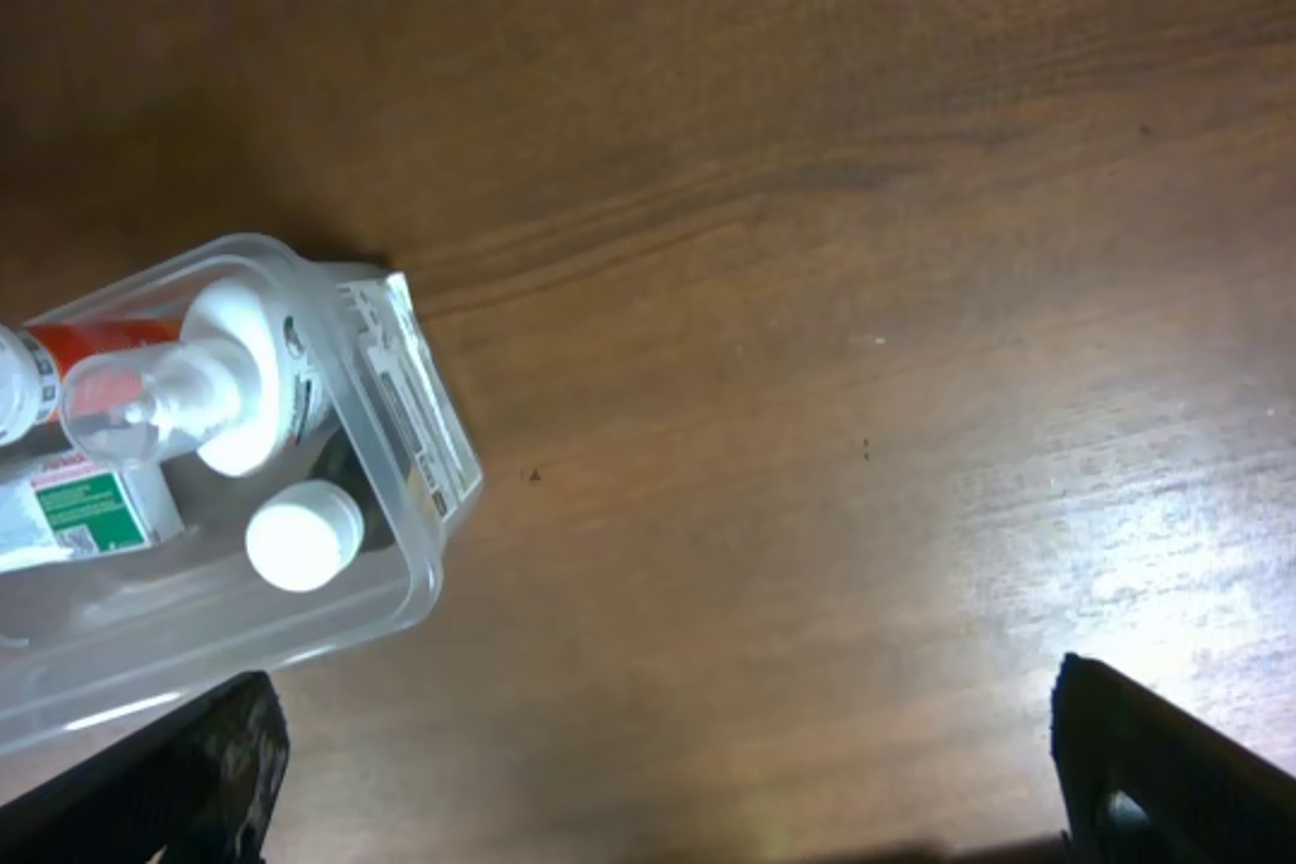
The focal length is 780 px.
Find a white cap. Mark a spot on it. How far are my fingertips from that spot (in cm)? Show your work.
Where the fingertips would meet: pixel (634, 715), depth ≈ 9.5 cm
White cap: pixel (303, 538), depth ≈ 23.2 cm
Ahead = object depth − fingertip depth = 23.2 − 9.5 = 13.7 cm
Right of the fingertips ≈ -9.9 cm
Down from the fingertips ≈ -0.2 cm
Total distance = √(ahead² + right² + down²) = √(13.7² + (-9.9)² + (-0.2)²) = 16.9 cm
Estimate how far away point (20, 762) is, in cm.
41.6
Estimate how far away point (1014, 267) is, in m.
0.300
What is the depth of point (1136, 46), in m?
0.277
